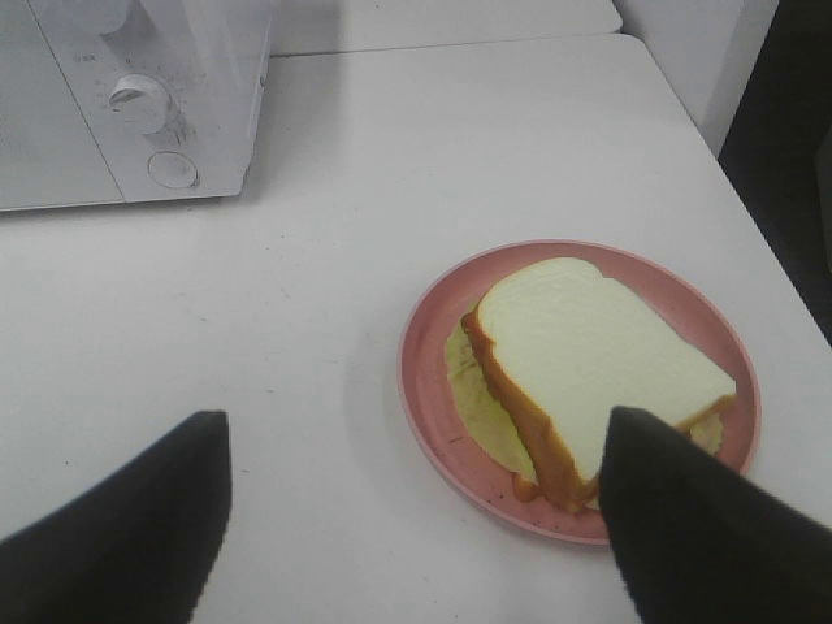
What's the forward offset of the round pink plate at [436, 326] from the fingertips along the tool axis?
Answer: Around 28.6 centimeters to go.
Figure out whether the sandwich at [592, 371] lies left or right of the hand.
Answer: I'm going with right.
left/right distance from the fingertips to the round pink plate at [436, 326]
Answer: About 1.9 centimeters to the right, I think.
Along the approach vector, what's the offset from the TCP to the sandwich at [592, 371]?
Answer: Looks like 21.2 centimeters.
